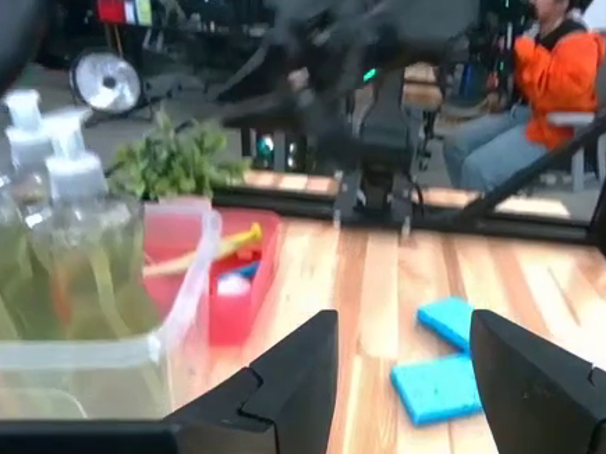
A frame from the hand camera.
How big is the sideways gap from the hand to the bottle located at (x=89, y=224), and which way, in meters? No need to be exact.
0.16 to the left
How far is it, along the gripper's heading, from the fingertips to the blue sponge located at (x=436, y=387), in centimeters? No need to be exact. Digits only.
25
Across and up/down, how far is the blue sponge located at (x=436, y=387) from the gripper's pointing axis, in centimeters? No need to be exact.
5 to the right, then 20 down
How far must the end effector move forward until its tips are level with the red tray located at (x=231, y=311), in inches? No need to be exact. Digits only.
12
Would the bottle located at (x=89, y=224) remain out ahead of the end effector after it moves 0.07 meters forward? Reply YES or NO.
YES
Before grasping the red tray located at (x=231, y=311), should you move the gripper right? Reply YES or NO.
NO
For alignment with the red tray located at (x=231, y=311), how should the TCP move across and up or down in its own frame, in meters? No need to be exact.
0.14 to the left, then 0.15 down
